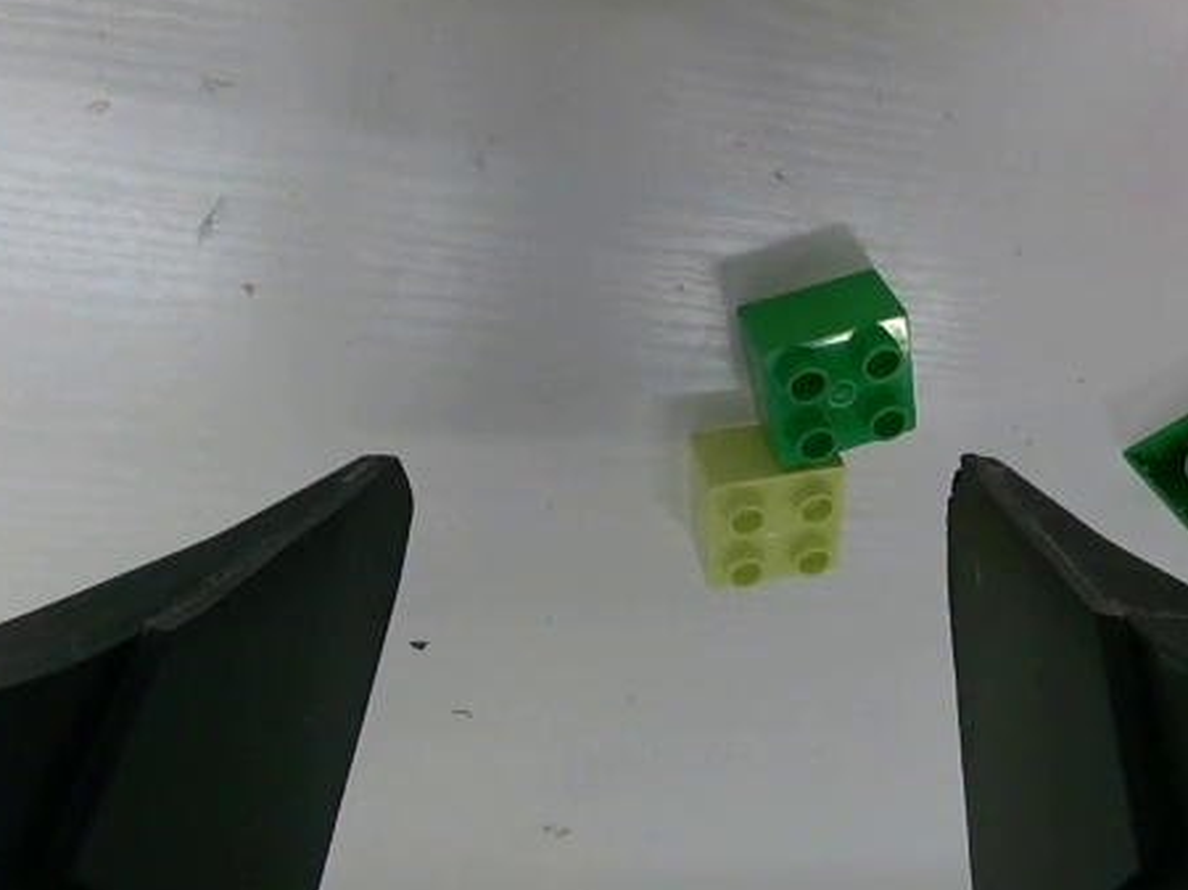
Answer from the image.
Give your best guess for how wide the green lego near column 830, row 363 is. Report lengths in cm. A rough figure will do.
About 3 cm.

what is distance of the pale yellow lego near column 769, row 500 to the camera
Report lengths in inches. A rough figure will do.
Around 9 in.

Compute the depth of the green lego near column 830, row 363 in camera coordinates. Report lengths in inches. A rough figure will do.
Roughly 8 in from the viewpoint.

